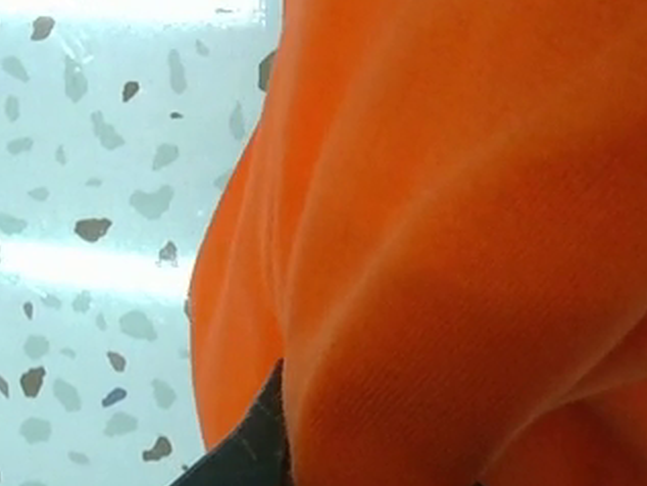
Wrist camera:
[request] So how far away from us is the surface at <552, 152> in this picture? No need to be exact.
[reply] It's roughly 8 cm from the lens.
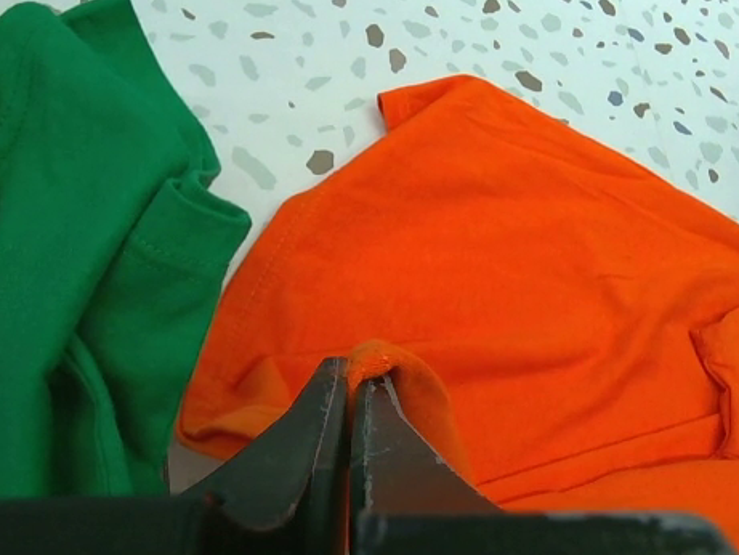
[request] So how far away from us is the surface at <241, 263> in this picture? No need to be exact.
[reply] It's roughly 31 cm from the lens.
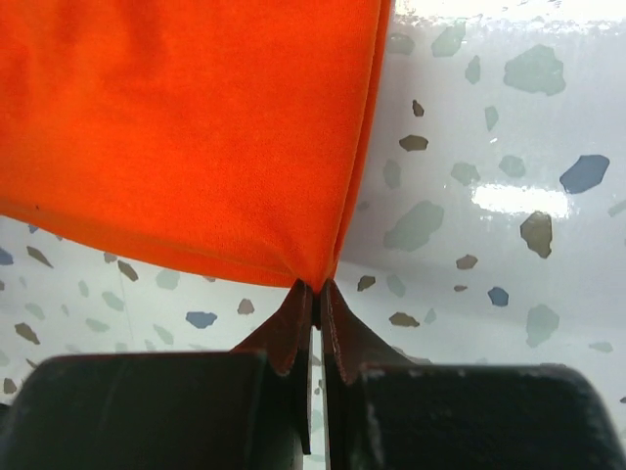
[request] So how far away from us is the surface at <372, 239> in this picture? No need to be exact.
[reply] It's roughly 17 cm from the lens.
